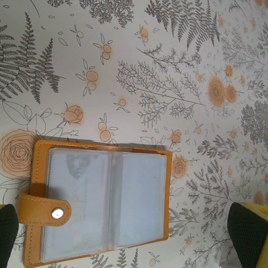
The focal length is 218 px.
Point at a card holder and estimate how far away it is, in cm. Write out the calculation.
Location: (100, 203)
Opposite edges: (91, 254), (96, 144)
Apparent size = sqrt((96 - 91)^2 + (254 - 144)^2) = 110 px
True size ≈ 10.1 cm
Distance from the camera = focal length * true size / apparent size = 218 * 10.1 / 110 = 20.0 cm
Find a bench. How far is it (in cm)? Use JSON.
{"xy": [172, 67], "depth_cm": 28.4}
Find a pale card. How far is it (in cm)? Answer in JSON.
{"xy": [80, 178], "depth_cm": 19.5}
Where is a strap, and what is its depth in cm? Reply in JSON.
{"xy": [43, 211], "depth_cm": 16.6}
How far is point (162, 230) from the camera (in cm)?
24.5
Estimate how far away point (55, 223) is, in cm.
17.0
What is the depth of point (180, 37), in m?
0.296
